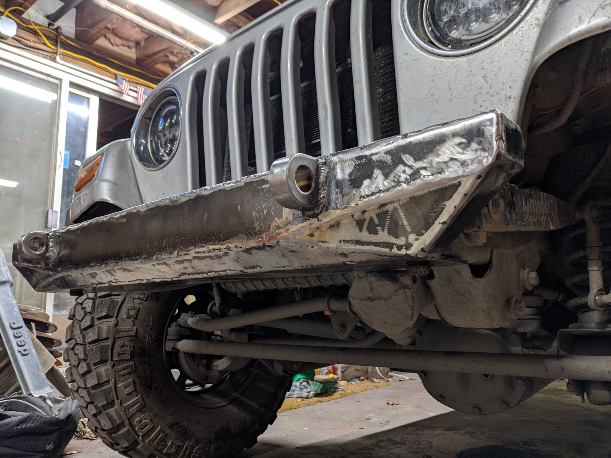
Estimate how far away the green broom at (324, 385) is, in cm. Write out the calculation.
Edges: (309, 389), (338, 376)
Actual size ≈ 28.2 cm
Size in the image = sqrt((338 - 309)^2 + (389 - 376)^2) = 32 px
Focal length ≈ 470 px
Distance = focal length * actual size / size in the image = 470 * 28.2 / 32 = 414.2 cm
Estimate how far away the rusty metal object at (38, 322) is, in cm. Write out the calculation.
Edges: (20, 308), (56, 330)
Actual size ≈ 39.0 cm
Size in the image = sqrt((56 - 20)^2 + (330 - 308)^2) = 42 px
Distance = focal length * actual size / size in the image = 470 * 39.0 / 42 = 436.4 cm
